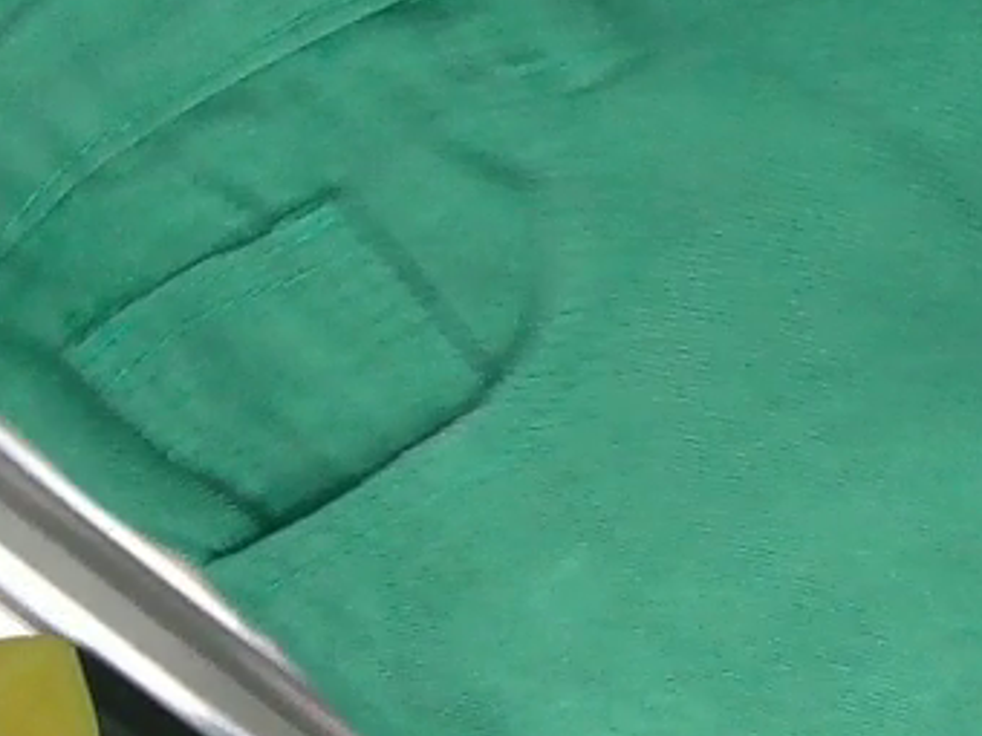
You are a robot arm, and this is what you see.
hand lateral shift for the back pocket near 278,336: left: 6.0 centimetres
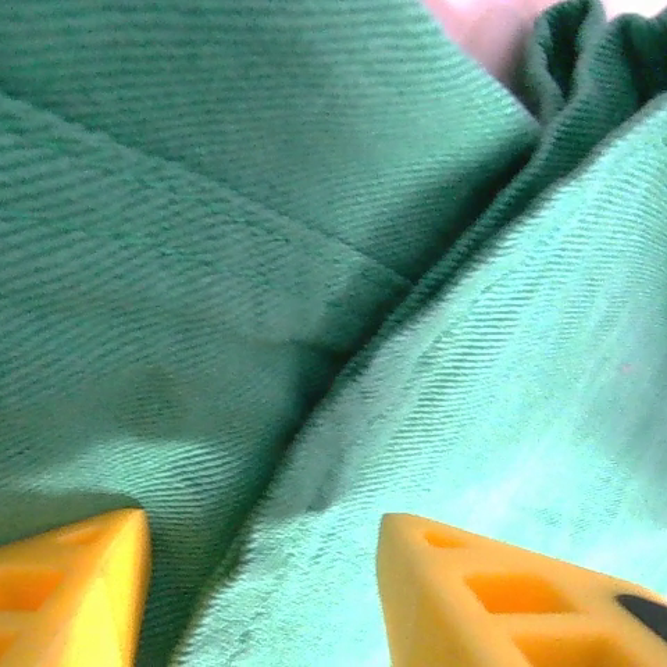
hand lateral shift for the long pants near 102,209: left: 1.9 centimetres
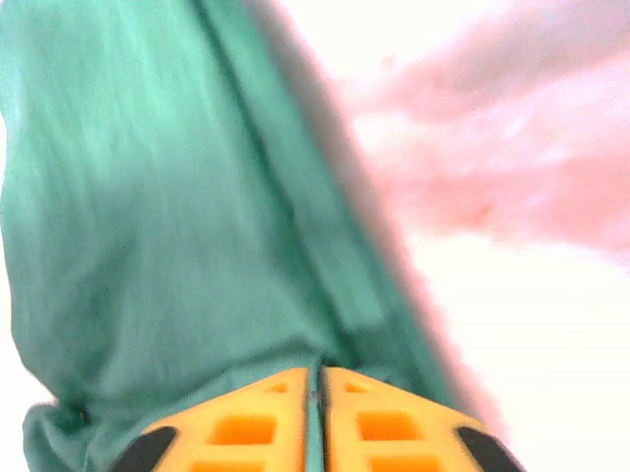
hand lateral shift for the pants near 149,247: left: 9.3 centimetres
